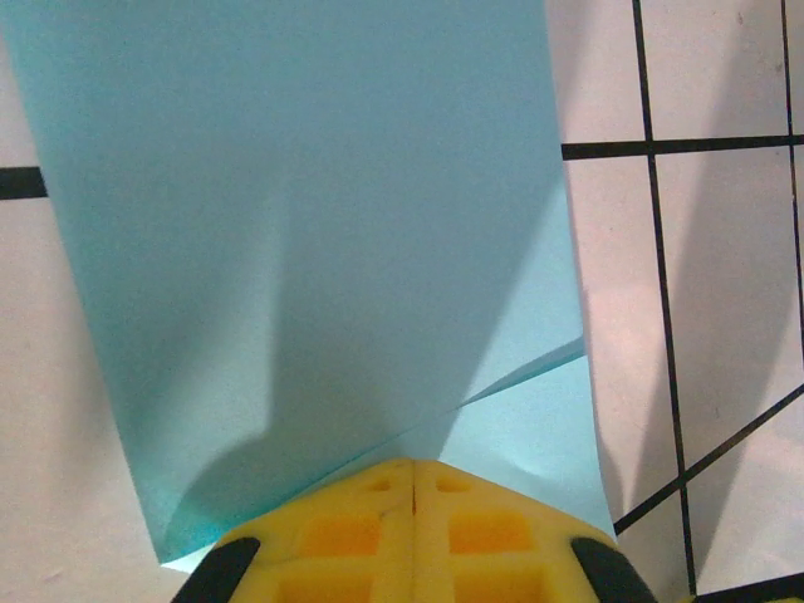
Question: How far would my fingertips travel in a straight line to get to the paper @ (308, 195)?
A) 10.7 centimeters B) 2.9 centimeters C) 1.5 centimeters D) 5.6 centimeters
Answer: D)

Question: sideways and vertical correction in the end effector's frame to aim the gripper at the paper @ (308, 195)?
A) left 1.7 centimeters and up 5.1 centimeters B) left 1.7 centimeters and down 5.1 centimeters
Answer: A)

